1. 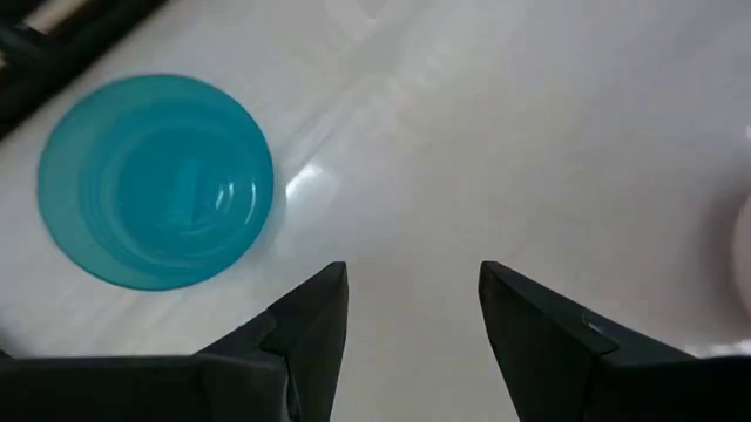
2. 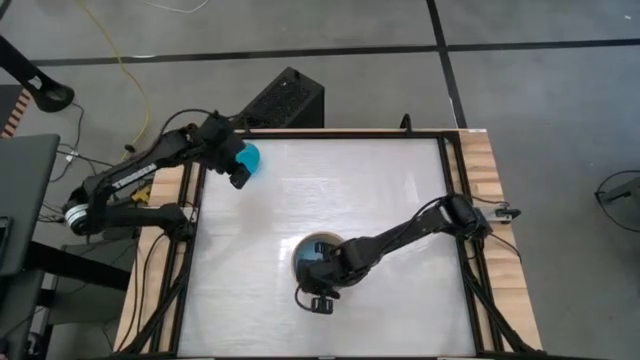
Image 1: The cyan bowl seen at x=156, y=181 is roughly 0.13 metres across.
